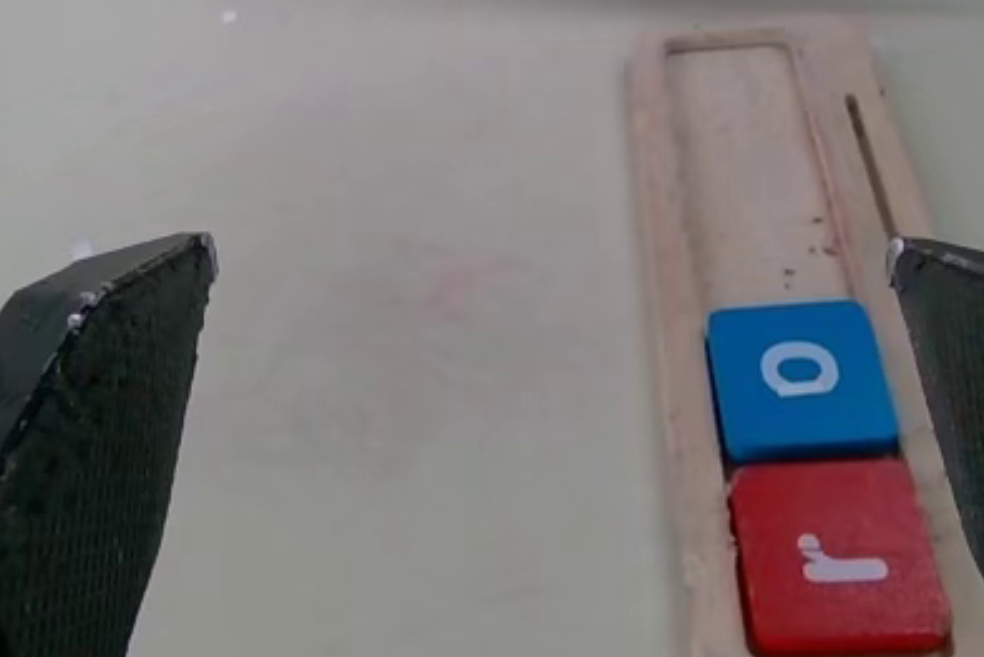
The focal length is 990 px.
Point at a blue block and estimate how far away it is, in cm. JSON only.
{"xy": [801, 386], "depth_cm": 18.1}
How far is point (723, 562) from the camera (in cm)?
16.7
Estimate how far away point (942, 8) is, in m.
0.255
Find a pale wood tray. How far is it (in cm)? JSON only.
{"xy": [778, 190], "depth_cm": 21.9}
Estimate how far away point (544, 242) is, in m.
0.218
